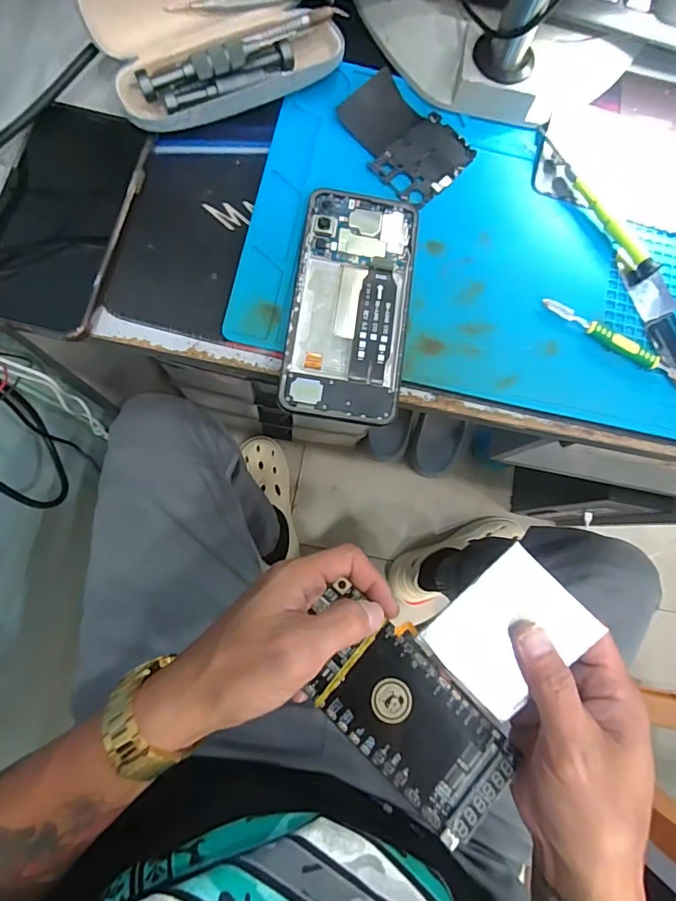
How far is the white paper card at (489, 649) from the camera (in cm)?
25.9
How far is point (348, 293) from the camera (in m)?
0.312
